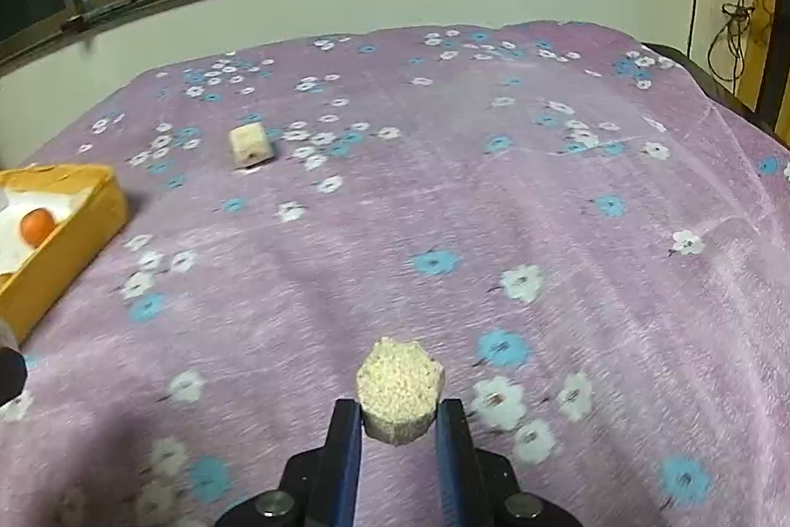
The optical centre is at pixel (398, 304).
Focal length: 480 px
Operator: What is the position of the beige chunk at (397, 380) in centimeters, measured from the camera along the axes x right, y down, z forward?
Robot: (0.1, 2.2, 12.1)
